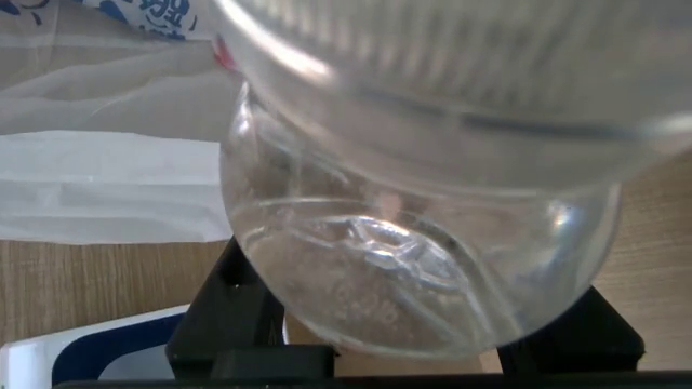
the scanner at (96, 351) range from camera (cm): 15
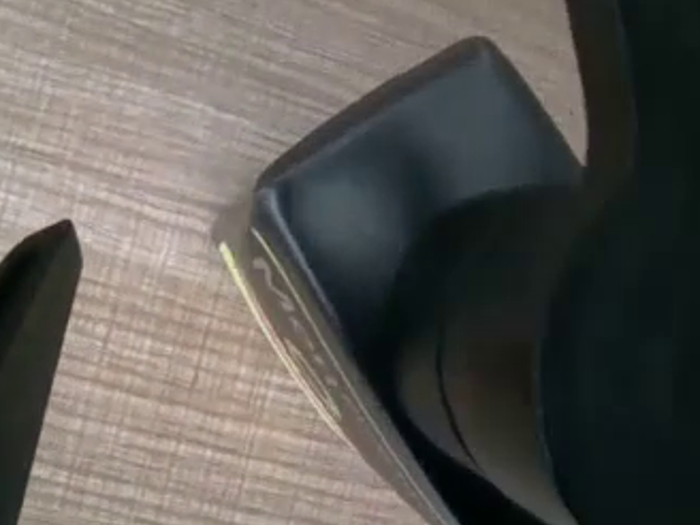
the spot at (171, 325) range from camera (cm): 17
